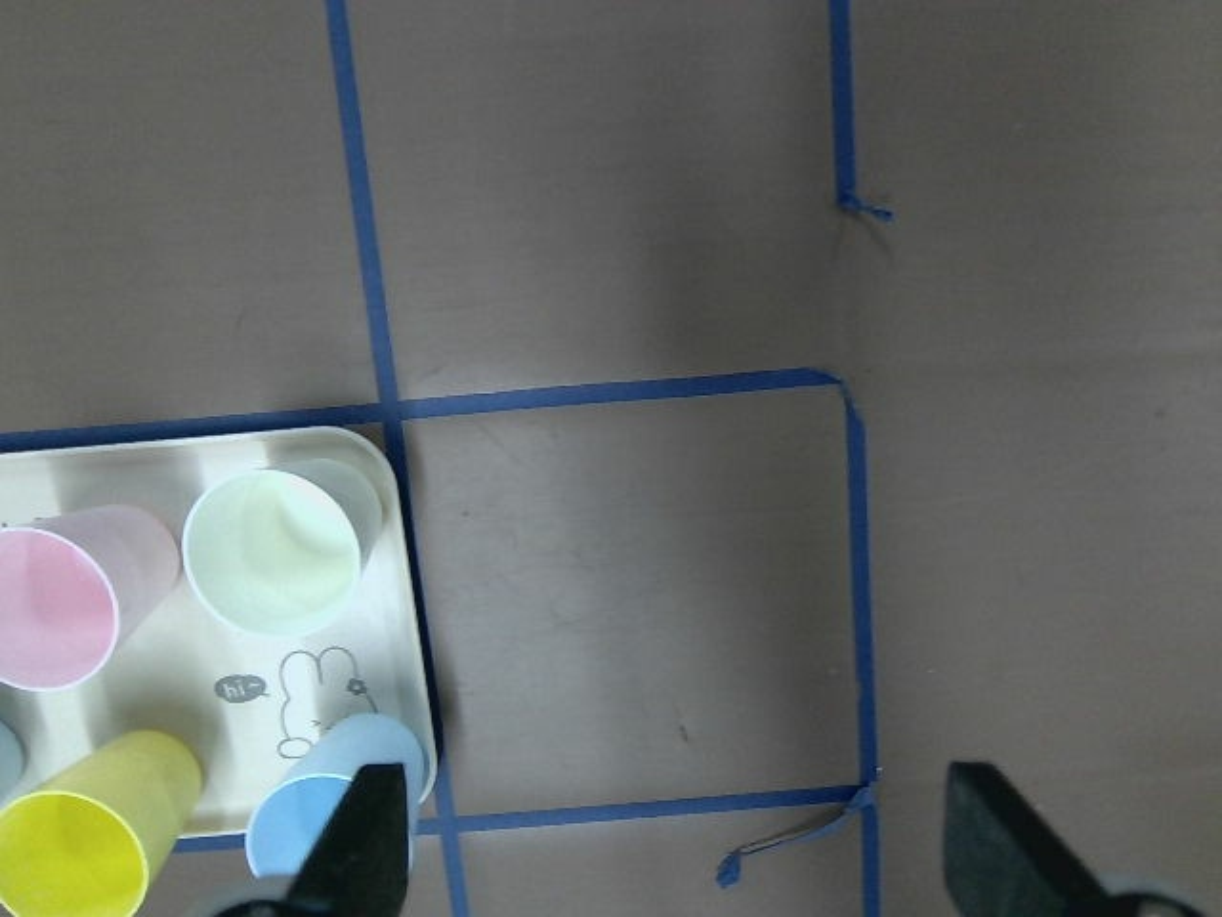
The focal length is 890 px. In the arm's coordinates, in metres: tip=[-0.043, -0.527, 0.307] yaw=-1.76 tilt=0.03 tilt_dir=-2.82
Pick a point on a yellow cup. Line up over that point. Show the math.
Yellow cup: at (86, 841)
Where the gripper would land: (636, 491)
Gap right in the picture ≈ -0.289 m
Gap up in the picture ≈ -0.173 m
Picture right, in the arm's axes = (cos(yaw), sin(yaw)) = (cos(-1.76), sin(-1.76)) = (-0.188, -0.982)
Picture up, in the arm's axes = (-sin(yaw), cos(yaw)) = (0.982, -0.188)
Move = gap right · picture right + gap up · picture up = -0.289 · (-0.188, -0.982) + (-0.173) · (0.982, -0.188) = (-0.116, 0.316) m
New position = tip + move = (-0.043, -0.527) + (-0.116, 0.316) = (-0.159, -0.211) m
Length of the move = √((-0.116)² + 0.316²) = 0.337 m
Lined up before the move (within 0.02 m)? 0.337 ≥ 0.02, so no
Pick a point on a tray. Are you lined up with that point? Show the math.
Tray: at (249, 698)
Where the gripper would land: (636, 491)
Gap right in the picture ≈ -0.214 m
Gap up in the picture ≈ -0.111 m
Picture right, in the arm's axes = (cos(yaw), sin(yaw)) = (cos(-1.76), sin(-1.76)) = (-0.188, -0.982)
Picture up, in the arm's axes = (-sin(yaw), cos(yaw)) = (0.982, -0.188)
Move = gap right · picture right + gap up · picture up = -0.214 · (-0.188, -0.982) + (-0.111) · (0.982, -0.188) = (-0.069, 0.231) m
New position = tip + move = (-0.043, -0.527) + (-0.069, 0.231) = (-0.112, -0.296) m
Length of the move = √((-0.069)² + 0.231²) = 0.241 m
Lined up (within 0.02 m)? 0.241 ≥ 0.02, so no
